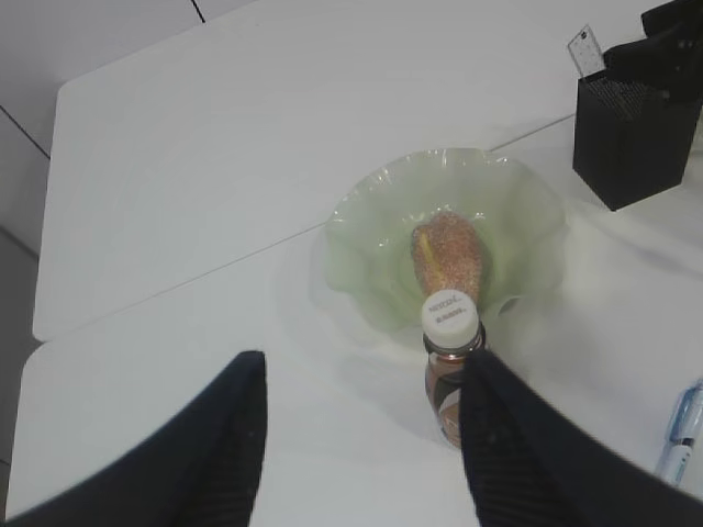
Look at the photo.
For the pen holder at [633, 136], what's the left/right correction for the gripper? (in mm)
right by 227
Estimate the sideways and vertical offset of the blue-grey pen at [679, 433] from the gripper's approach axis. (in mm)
right by 225 / down by 187
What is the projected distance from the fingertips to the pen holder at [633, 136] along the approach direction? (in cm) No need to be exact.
35
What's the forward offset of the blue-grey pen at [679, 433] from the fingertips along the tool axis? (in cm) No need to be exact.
21
